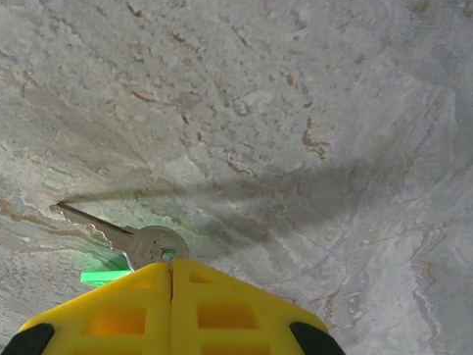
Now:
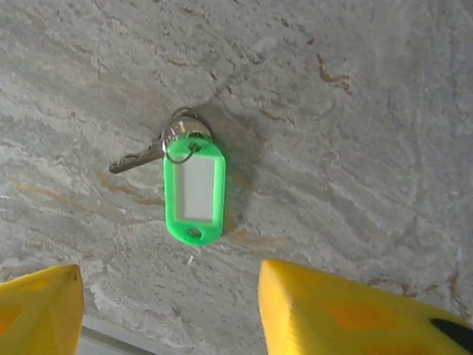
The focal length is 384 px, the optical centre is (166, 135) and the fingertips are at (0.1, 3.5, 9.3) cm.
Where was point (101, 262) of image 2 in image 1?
out of view
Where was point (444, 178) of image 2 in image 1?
[363, 231]
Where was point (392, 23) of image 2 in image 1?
[391, 103]
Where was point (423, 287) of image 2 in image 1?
[308, 300]
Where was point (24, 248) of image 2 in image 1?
out of view
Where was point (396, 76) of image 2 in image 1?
[369, 150]
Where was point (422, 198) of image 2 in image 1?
[340, 244]
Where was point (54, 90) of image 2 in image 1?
out of view
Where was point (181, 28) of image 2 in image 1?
[162, 58]
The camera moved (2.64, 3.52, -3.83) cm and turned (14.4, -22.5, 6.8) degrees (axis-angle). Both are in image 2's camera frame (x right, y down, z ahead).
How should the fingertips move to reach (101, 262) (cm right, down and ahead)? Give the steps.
Match in image 1: out of view, so can't triangulate
Estimated depth ≈ 17.0 cm
Right of the camera = (x - centre x) * depth / focal length = (101 - 166) * 17.0 / 384 = -2.9 cm
Down from the camera = (y - centre y) * depth / focal length = (262 - 135) * 17.0 / 384 = 5.6 cm
Offset = (right, down, depth) - fingertips = (-2.9, 5.6, 17.0) - (0.1, 3.5, 9.3) = (-3.0, 2.1, 7.7) cm
Between the fingers? no
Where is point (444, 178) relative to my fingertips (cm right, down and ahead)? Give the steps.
Match in image 1: (363, 231)
Lens distortion: small
Corrected for the turn = (363, 231) rotated by (-14.4, 22.5, -6.8) degrees = (693, 360)
Parallax in x = 693 - 444 = 249 px
Pixels from centre = 693 - 166 = 527 px
Depth = (focal length * move right - pixels from centre * move ahead) / parallax = (384 * 2.64 - 527 * (-3.83)) / 249 = (1013.76 - (-2018.41)) / 249 = 3032.17 / 249 = 12.2 cm
Right of the camera = (x - centre x) * depth / focal length = (444 - 166) * 12.2 / 384 = 8.8 cm
Down from the camera = (y - centre y) * depth / focal length = (178 - 135) * 12.2 / 384 = 1.4 cm
Offset = (right, down, depth) - fingertips = (8.8, 1.4, 12.2) - (0.1, 3.5, 9.3) = (8.7, -2.1, 2.9) cm
Between the fingers? no
